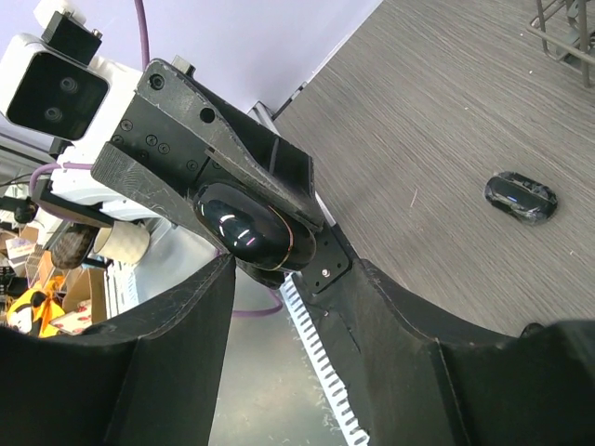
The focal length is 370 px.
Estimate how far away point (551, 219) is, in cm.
34.6
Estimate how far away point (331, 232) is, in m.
0.499
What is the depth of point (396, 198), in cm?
46.0
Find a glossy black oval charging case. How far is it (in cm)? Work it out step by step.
Location: (522, 197)
Edges: (512, 215), (530, 178)
Apparent size = √((530 - 512)² + (215 - 178)²) = 41 px
Actual size ≈ 3.9 cm
Distance = focal length × actual size / apparent size = 370 × 3.9 / 41 = 35.2 cm
